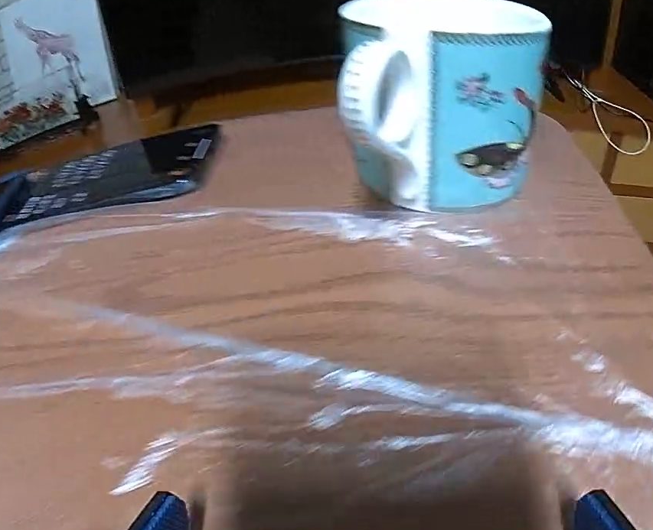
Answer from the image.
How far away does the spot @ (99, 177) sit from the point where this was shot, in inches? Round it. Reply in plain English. Somewhere near 10 inches.
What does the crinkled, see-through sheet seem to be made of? Clear plastic film
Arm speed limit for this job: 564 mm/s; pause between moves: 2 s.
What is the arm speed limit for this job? 564 mm/s
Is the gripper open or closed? Open
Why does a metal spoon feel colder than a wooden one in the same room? Metal conducts heat away from your hand faster than wood does.
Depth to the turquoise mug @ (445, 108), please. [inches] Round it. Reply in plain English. It's about 6 inches away.
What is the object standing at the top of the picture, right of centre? A turquoise and white mug
